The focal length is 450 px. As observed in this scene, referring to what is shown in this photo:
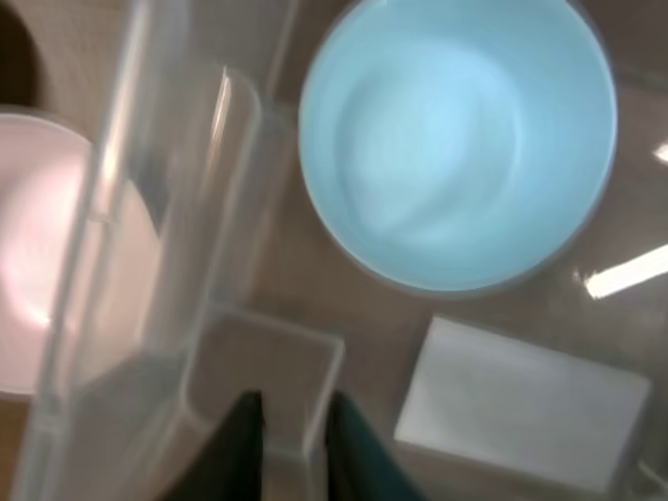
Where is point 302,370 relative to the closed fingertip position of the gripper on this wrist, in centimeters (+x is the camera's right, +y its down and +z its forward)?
(-0.9, 3.0, 14.5)

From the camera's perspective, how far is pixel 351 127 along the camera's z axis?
0.651ft

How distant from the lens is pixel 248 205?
227 mm

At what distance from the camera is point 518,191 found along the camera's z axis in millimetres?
196

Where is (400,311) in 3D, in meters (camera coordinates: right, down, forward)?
(0.034, 0.032, 0.238)

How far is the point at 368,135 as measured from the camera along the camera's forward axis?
202 millimetres

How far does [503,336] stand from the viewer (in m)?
0.244

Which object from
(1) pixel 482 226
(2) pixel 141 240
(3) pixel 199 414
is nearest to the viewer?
(1) pixel 482 226

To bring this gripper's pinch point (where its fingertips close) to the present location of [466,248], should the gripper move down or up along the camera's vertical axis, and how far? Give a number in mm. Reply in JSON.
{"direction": "up", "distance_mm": 35}

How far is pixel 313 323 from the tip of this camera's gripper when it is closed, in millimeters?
142

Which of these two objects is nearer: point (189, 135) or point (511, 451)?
point (189, 135)

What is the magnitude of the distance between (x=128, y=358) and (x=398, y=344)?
0.474 ft

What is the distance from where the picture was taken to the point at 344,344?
23.9 cm

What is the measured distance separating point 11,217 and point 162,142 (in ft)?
0.288

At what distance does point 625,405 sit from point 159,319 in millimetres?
255

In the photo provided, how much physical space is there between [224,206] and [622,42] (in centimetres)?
20.7

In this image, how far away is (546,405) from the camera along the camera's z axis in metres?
0.251

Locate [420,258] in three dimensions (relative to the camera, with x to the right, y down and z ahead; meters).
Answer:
(0.039, 0.004, 0.209)

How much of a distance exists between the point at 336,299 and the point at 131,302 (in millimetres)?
108

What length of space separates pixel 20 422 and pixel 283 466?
148 millimetres

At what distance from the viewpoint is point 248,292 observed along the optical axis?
23.2cm

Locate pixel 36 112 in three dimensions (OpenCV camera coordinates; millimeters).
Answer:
(-148, -69, 213)

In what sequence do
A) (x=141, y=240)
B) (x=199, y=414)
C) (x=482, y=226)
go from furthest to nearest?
1. (x=199, y=414)
2. (x=141, y=240)
3. (x=482, y=226)

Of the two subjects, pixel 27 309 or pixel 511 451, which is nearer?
pixel 27 309

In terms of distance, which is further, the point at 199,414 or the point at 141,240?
the point at 199,414

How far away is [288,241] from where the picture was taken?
230mm

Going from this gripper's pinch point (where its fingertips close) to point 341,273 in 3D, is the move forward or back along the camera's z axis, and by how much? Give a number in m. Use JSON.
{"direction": "forward", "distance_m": 0.139}
